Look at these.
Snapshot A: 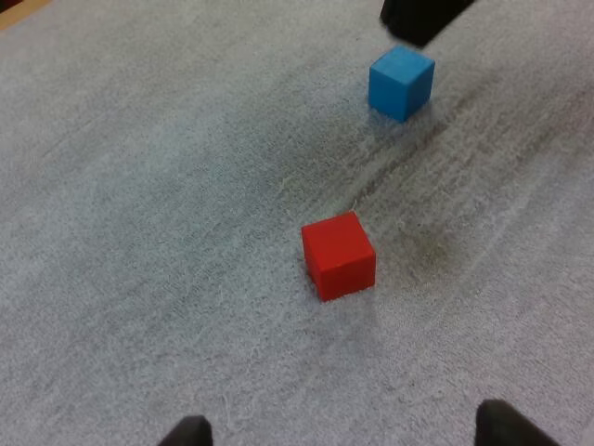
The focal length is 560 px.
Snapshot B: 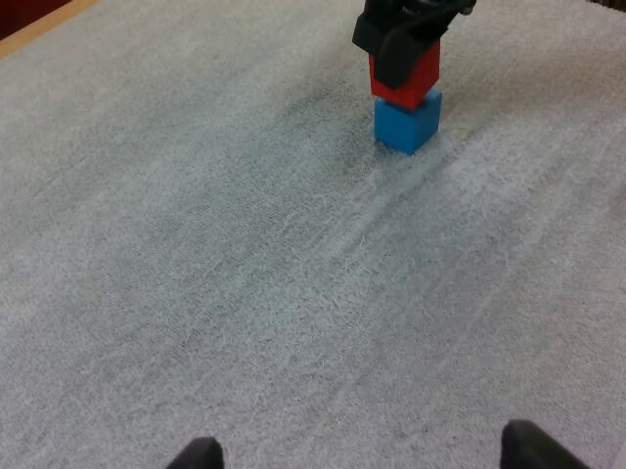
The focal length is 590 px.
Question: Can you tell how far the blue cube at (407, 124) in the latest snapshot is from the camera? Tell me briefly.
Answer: 0.453 m.

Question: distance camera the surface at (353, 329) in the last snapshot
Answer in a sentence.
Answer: It's about 0.379 m away.

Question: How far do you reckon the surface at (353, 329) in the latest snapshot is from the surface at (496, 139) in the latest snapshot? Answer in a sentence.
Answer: My estimate is 0.203 m.

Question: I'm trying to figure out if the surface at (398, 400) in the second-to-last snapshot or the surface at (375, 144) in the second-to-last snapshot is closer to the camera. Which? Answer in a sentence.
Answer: The surface at (398, 400) in the second-to-last snapshot is closest.

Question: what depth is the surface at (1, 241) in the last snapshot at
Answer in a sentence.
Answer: It's 0.438 m away.

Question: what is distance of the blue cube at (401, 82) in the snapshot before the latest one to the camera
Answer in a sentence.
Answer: It's about 0.435 m away.

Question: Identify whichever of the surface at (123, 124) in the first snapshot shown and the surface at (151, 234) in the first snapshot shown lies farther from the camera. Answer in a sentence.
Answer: The surface at (123, 124) in the first snapshot shown sits farther back.

